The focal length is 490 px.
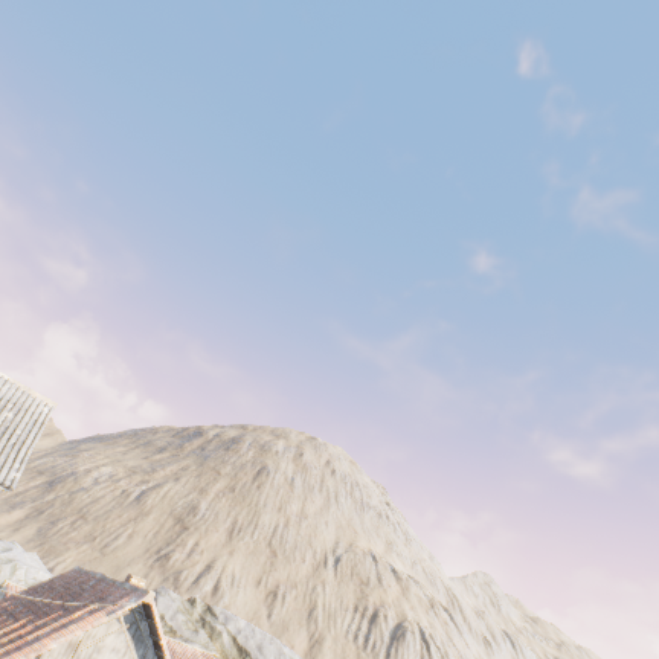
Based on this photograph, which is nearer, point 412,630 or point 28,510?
point 412,630

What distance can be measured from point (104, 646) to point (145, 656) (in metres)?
1.30

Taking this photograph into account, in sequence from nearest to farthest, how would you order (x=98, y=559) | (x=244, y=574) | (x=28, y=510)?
1. (x=98, y=559)
2. (x=244, y=574)
3. (x=28, y=510)

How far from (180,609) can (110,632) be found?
2519 centimetres

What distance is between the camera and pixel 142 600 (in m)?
13.2

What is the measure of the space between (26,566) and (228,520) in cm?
3888

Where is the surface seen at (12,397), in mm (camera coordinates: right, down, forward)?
(-9547, 2150, 14425)

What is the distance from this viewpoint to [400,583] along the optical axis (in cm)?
6843

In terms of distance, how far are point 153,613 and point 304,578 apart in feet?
180

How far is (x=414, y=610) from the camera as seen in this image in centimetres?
6267

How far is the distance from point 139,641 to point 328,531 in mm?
67980

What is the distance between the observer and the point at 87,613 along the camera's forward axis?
42.7ft

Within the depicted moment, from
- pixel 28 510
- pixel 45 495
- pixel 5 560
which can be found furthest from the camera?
pixel 45 495

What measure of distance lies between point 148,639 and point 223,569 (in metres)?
48.8

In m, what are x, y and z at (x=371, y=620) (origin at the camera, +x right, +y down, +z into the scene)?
(5.10, 36.11, 56.99)

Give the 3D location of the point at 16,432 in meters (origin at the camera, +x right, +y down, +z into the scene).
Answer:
(-8.94, 3.03, 13.54)

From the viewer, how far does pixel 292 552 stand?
2617 inches

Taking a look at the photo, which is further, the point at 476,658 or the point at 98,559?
the point at 476,658

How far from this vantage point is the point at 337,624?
180 feet

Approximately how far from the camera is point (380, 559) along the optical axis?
7408 cm

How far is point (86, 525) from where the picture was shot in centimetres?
6037

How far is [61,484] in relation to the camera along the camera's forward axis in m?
70.0

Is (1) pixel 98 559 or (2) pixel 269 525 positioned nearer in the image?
(1) pixel 98 559
